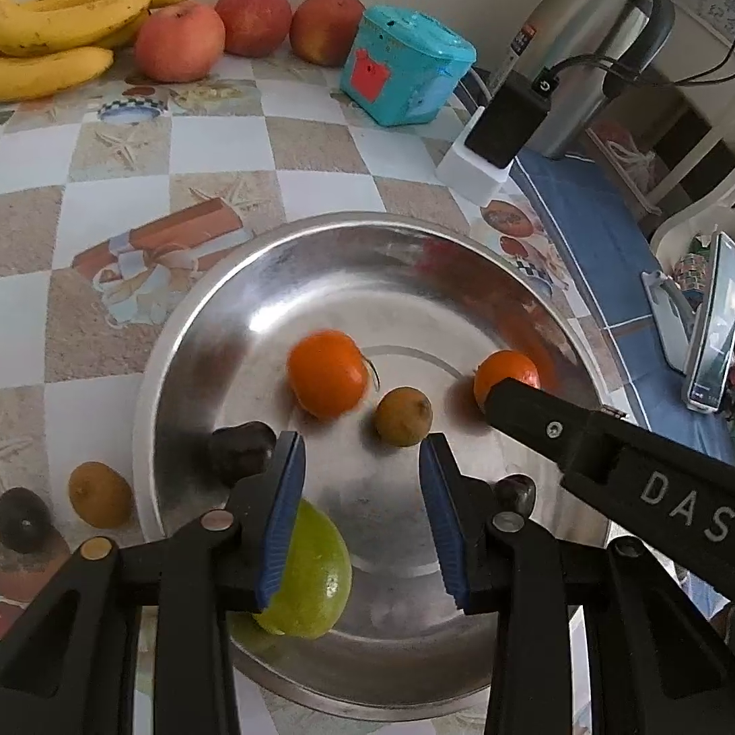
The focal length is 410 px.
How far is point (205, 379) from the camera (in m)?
0.161
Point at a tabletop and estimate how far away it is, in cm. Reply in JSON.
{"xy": [35, 211], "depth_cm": 17.5}
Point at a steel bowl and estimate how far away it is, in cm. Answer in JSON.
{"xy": [190, 372], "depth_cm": 15.2}
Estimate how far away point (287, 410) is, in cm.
18.0
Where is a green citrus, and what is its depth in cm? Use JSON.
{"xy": [314, 574], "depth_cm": 12.0}
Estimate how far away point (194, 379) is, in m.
0.154
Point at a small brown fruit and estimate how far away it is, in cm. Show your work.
Position in the image: (403, 416)
Edge pixels: (370, 417), (432, 417)
Span in the image = 432 − 370 = 62 px
True span ≈ 2.7 cm
Distance from the camera = focal length × true span ÷ span in the image = 410 × 2.7 ÷ 62 = 17.9 cm
